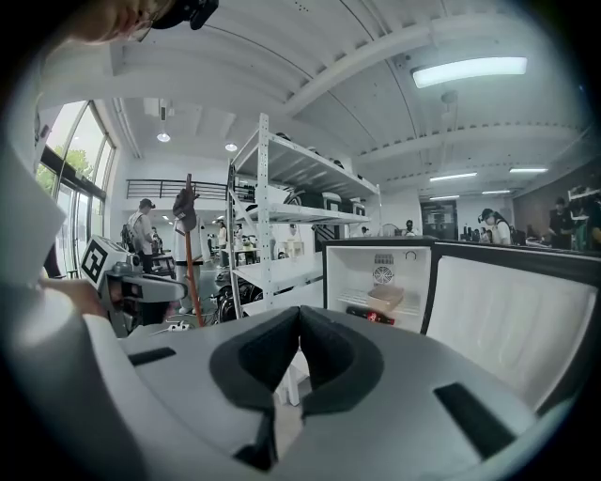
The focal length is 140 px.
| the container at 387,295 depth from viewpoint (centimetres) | 47.4 |
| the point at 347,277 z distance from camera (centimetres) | 70.4 |
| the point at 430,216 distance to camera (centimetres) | 395.9 |
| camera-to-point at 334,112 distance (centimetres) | 152.0 |
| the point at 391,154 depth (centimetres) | 222.3 |
